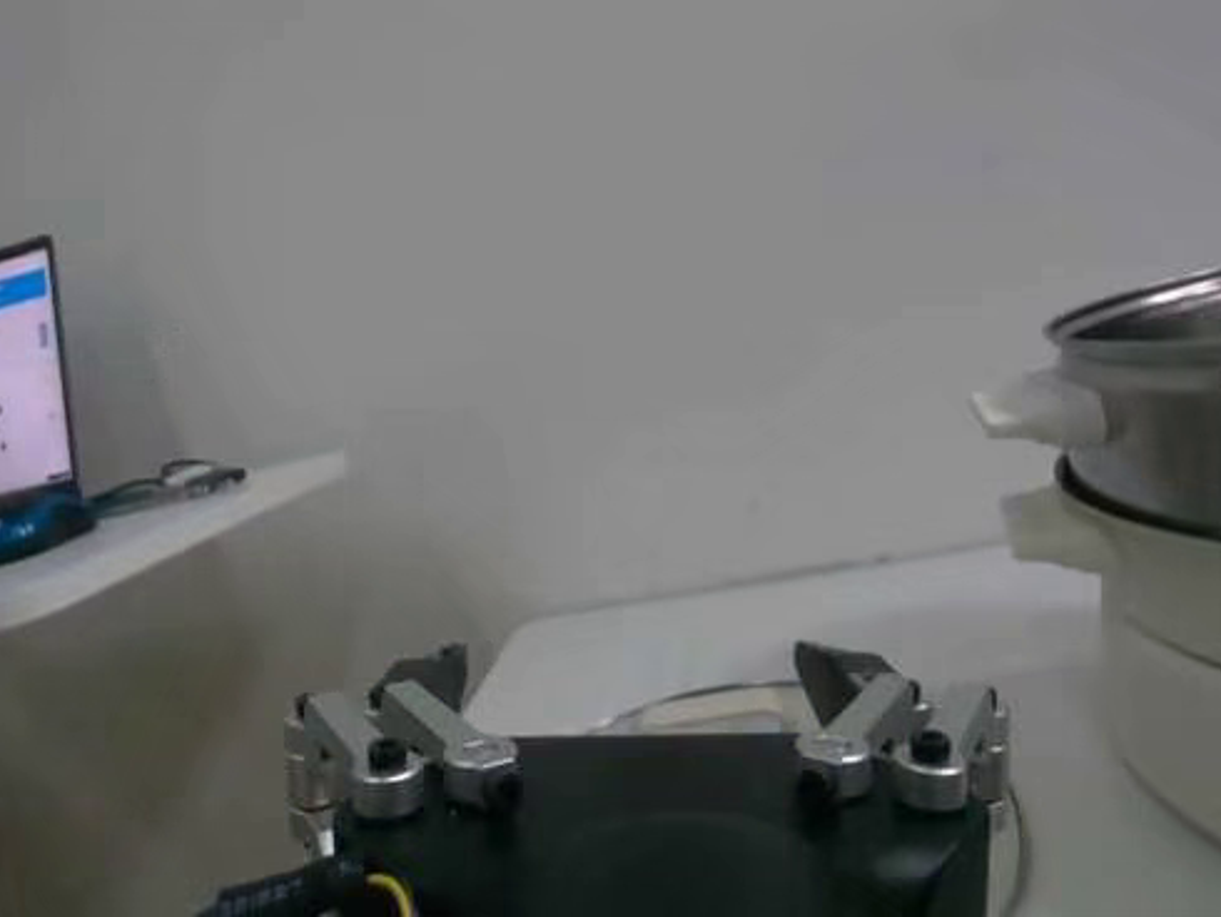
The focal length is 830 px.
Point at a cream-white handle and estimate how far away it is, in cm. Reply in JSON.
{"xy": [1040, 409], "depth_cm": 35.3}
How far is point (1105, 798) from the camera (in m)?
0.388
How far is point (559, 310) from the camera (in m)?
0.765
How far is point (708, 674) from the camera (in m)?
0.618
